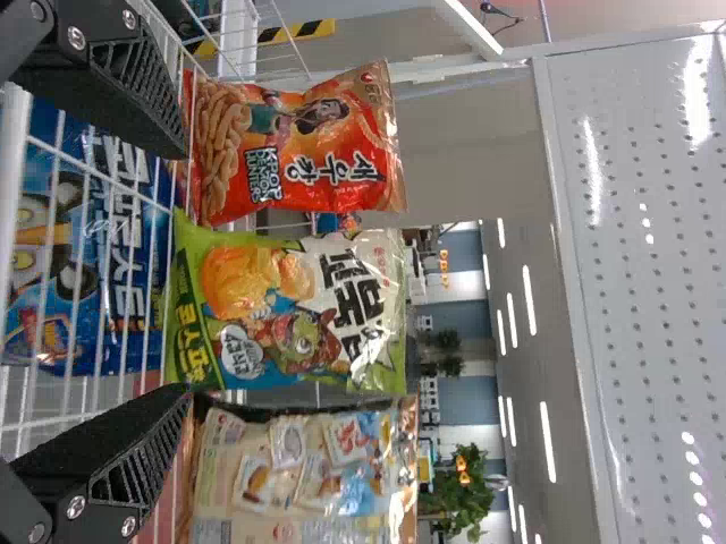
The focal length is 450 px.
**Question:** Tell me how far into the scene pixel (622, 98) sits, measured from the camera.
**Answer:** 43.4 centimetres.

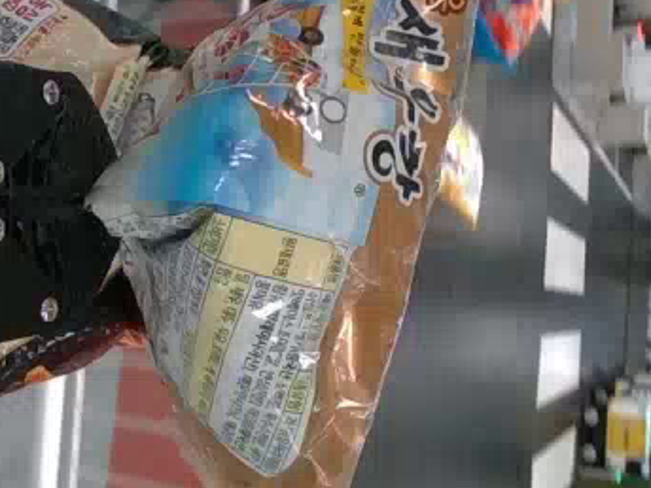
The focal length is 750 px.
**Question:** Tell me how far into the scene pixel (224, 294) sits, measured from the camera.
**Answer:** 15.8 centimetres.

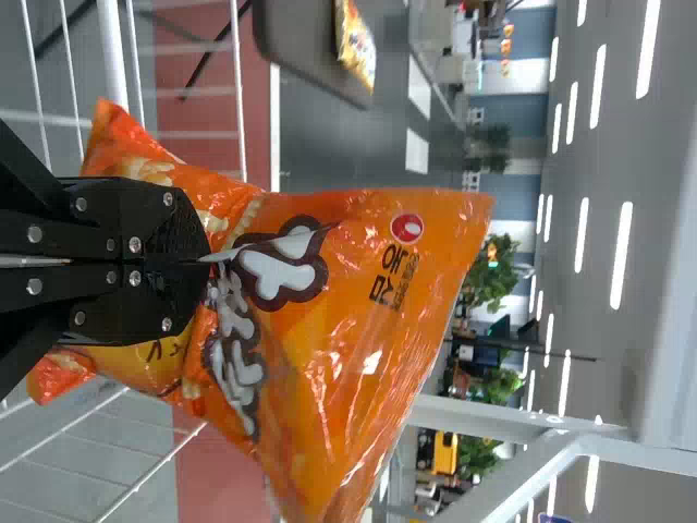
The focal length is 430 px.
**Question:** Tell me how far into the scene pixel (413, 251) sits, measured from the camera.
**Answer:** 16.6 centimetres.

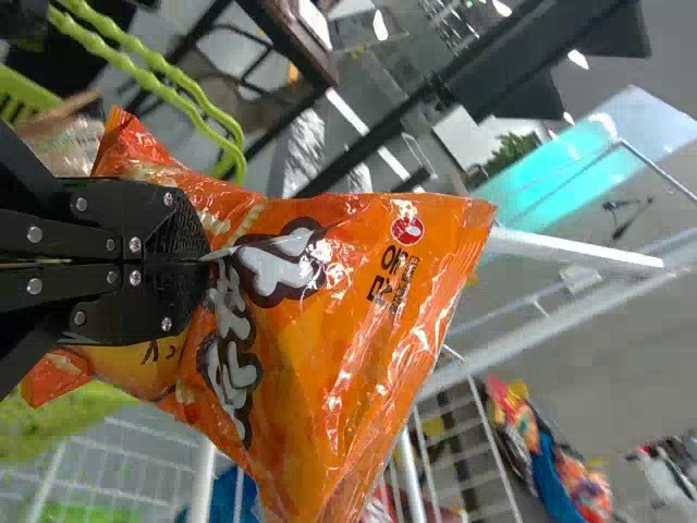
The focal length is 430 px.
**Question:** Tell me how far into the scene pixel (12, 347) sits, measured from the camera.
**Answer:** 10.0 centimetres.

